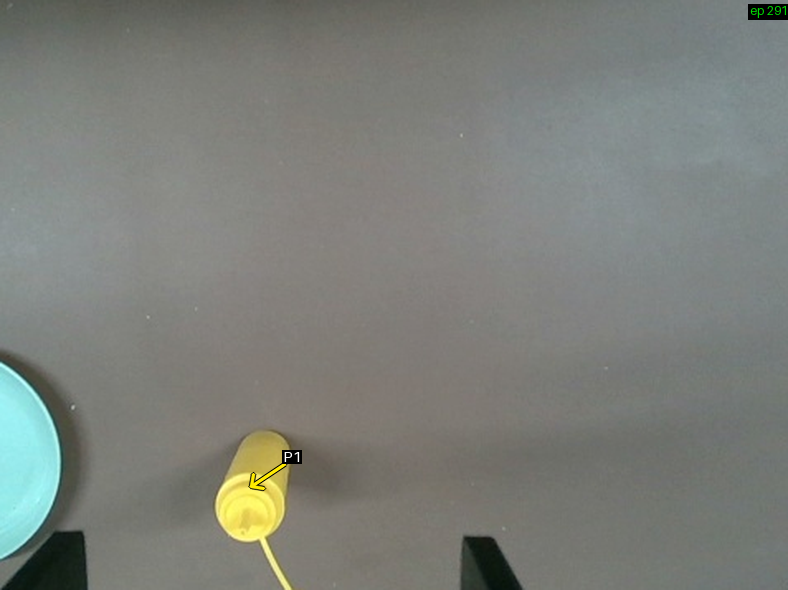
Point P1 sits 43.6 centimetres from the camera.
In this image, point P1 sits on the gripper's left.
